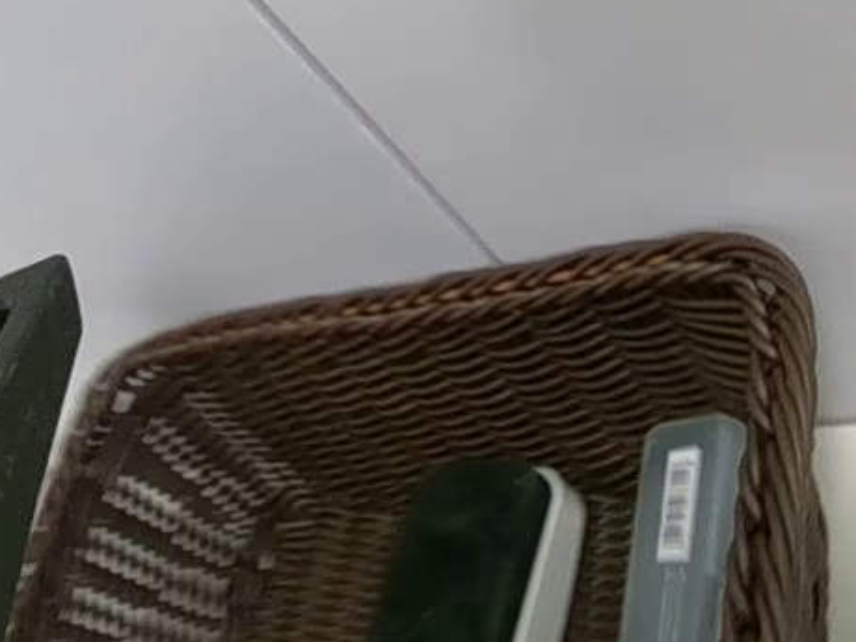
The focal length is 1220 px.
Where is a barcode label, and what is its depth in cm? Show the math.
Location: (683, 456)
Edge pixels: (671, 562), (684, 449)
Apparent size = sqrt((684 - 671)**2 + (562 - 449)**2) = 114 px
Physical size ~ 3.5 cm
Distance from the camera = focal length * physical size / apparent size = 1220 * 3.5 / 114 = 37.5 cm
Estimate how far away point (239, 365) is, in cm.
48.6
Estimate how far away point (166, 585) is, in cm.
50.2
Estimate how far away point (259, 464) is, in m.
0.54
